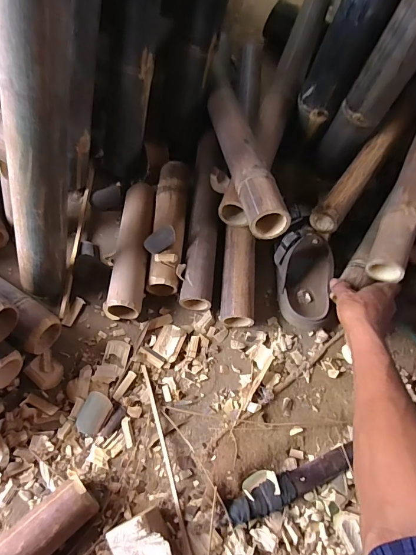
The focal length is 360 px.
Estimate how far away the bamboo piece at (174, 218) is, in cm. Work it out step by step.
Edges: (175, 161), (161, 296)
Physical size ≈ 24.1 cm
Size in the image = √((175 − 161)² + (296 − 161)²) = 136 px
Depth = focal length × physical size ÷ size in the image = 360 × 24.1 ÷ 136 = 63.8 cm
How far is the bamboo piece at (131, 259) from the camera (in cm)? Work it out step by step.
Edges: (147, 183), (119, 320)
Physical size ≈ 24.1 cm
Size in the image = √((147 − 119)² + (320 − 183)²) = 140 px
Depth = focal length × physical size ÷ size in the image = 360 × 24.1 ÷ 140 = 62.0 cm
